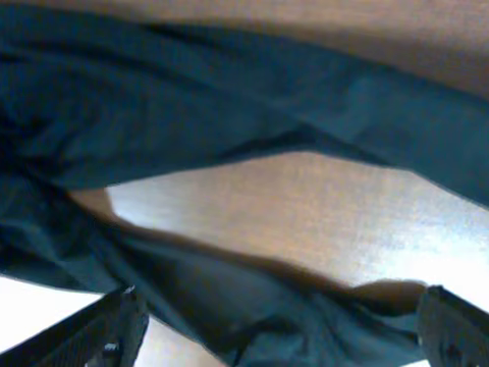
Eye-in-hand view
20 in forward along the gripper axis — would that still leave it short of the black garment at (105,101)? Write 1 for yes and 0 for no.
0
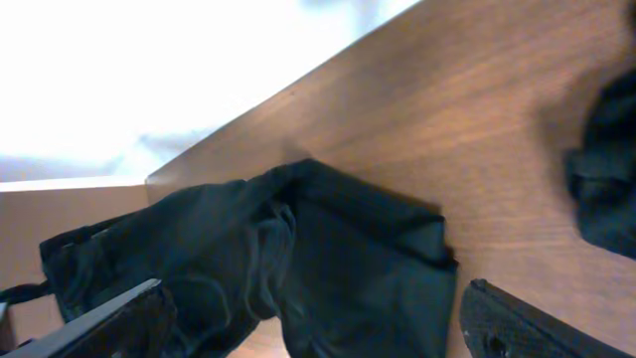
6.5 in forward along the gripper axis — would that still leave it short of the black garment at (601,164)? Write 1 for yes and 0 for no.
0
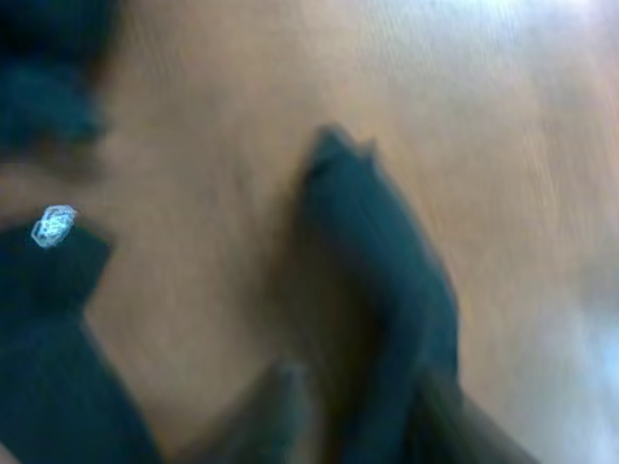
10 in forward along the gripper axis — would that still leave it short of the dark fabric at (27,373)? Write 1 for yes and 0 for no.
0
